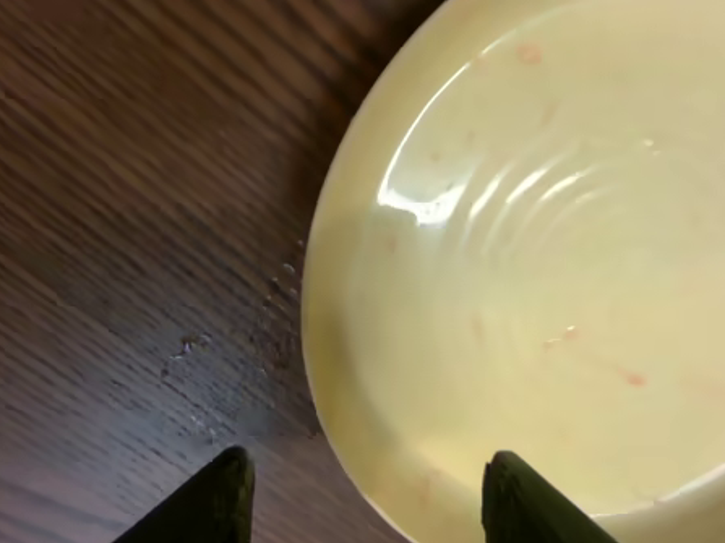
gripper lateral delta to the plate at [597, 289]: 2.7 in to the right
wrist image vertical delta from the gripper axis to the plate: 0.1 in up
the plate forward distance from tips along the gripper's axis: 2.8 in
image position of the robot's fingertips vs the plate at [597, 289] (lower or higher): lower
